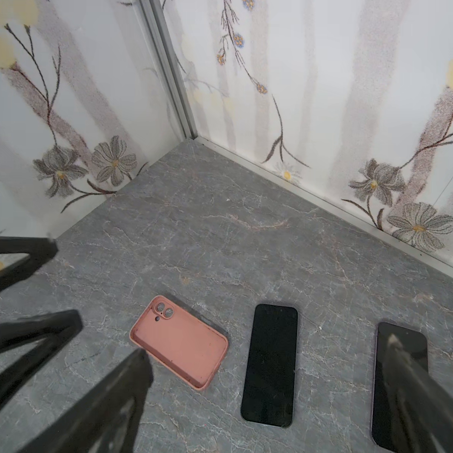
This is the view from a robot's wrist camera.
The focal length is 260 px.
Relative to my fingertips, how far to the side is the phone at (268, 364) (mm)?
right: 9 millimeters
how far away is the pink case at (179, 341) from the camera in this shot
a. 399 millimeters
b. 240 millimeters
a. 399 millimeters
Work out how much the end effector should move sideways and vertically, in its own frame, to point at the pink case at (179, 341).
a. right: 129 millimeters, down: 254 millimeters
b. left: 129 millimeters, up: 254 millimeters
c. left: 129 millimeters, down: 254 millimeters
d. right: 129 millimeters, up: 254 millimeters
c. left: 129 millimeters, down: 254 millimeters
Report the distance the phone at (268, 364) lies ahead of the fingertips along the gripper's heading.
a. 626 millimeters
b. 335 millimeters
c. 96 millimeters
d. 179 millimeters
d. 179 millimeters
